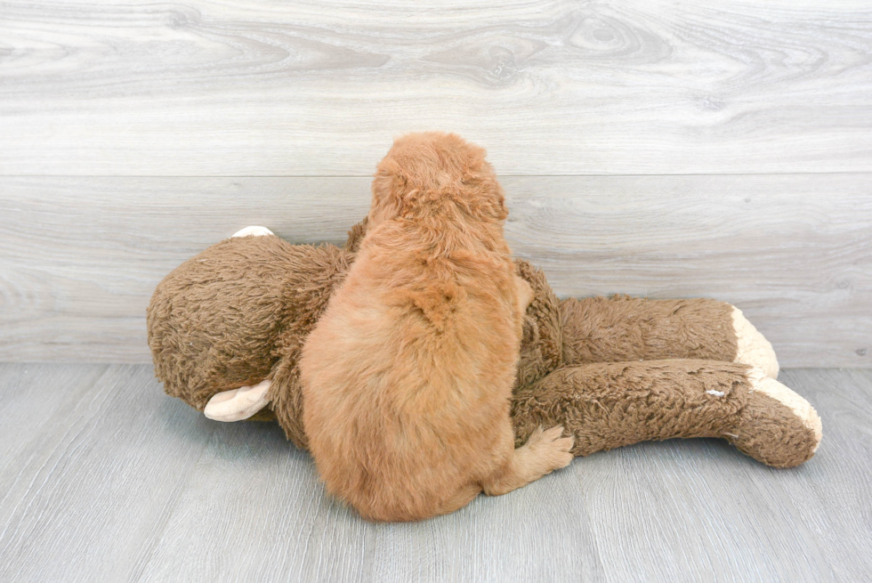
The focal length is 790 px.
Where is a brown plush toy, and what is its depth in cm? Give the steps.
Position in the image: (559, 361)
Edges: (148, 313), (815, 415)
Size in pixels = sqrt((815 - 148)^2 + (415 - 313)^2) = 675 px
Actual size ≈ 65.3 cm
Distance from the camera = focal length * actual size / size in pixels = 790 * 65.3 / 675 = 76.4 cm
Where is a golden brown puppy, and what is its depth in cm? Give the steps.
Position in the image: (425, 346)
Edges: (412, 517), (439, 135)
Size in pixels = sqrt((439 - 412)^2 + (517 - 135)^2) = 383 px
Actual size ≈ 32.3 cm
Distance from the camera = focal length * actual size / size in pixels = 790 * 32.3 / 383 = 66.6 cm
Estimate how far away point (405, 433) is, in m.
0.648
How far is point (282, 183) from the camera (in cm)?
84.3
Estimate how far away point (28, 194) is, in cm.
86.9
